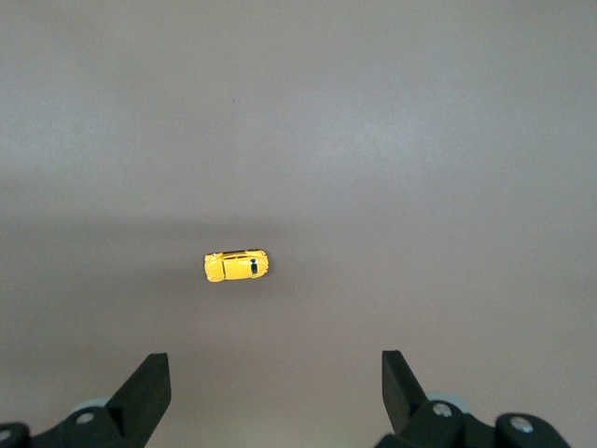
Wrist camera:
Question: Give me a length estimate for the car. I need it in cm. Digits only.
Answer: 10.5

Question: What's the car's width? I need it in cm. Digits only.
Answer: 4.6

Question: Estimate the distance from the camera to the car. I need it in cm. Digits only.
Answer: 59.6

